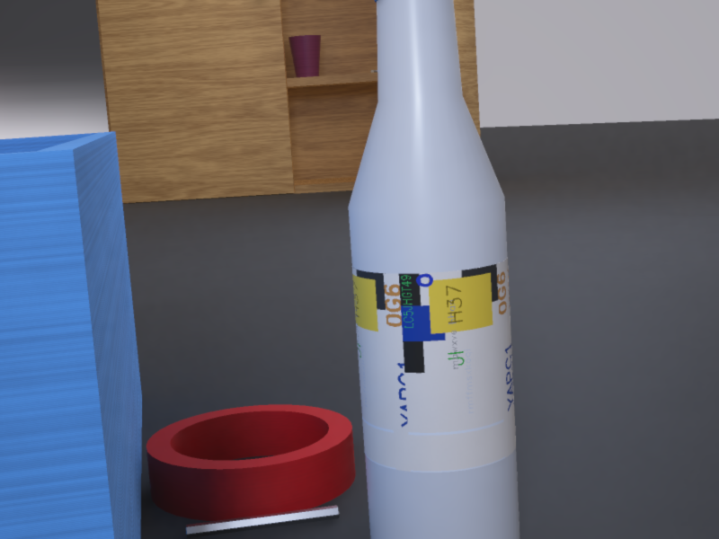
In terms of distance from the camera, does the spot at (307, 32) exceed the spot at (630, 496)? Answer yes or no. Yes
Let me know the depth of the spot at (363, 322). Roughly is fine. The spot at (363, 322) sits about 40 cm away.
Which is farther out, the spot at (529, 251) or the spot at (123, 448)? I'd go with the spot at (529, 251).
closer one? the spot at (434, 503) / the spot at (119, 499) The spot at (119, 499) is closest.
